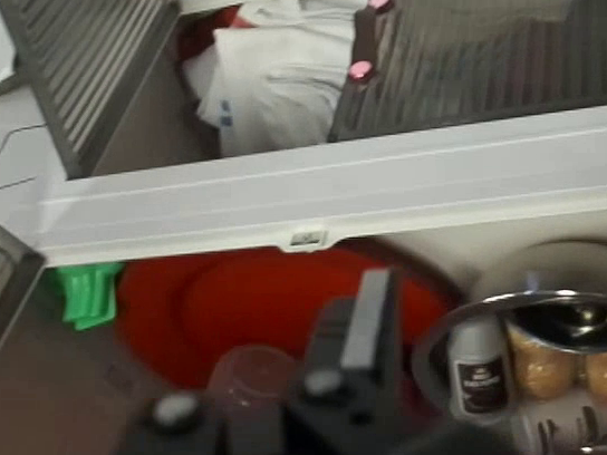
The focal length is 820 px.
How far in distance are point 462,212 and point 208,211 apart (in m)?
0.169

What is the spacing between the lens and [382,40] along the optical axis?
0.580 m

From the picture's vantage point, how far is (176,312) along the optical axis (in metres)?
0.640

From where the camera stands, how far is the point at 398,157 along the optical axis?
492mm

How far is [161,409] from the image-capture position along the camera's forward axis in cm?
11.1

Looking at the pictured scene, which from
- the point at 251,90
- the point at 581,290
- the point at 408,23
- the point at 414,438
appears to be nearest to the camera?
the point at 414,438

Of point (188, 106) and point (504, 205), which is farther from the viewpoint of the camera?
point (188, 106)

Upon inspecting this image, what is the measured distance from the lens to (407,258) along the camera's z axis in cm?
49.5

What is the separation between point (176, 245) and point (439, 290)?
0.547 ft

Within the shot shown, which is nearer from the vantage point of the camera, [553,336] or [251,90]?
[553,336]

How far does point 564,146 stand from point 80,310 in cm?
35.1

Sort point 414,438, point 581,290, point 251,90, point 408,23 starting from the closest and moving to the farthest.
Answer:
point 414,438 < point 581,290 < point 408,23 < point 251,90

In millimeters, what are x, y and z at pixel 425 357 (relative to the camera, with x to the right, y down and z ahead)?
(71, 76, 476)

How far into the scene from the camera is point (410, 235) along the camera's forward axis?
1.593 ft

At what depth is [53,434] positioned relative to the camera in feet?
2.045

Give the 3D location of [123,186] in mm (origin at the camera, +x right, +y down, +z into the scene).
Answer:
(-118, -28, 589)

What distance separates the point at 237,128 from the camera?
2.421 ft

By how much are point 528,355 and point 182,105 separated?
16.51 inches

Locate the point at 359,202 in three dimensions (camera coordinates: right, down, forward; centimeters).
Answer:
(3.3, -1.5, 48.1)

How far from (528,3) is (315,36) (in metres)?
0.196

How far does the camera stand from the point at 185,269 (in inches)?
23.09

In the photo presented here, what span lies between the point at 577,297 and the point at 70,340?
14.90 inches

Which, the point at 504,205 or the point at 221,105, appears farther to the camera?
the point at 221,105
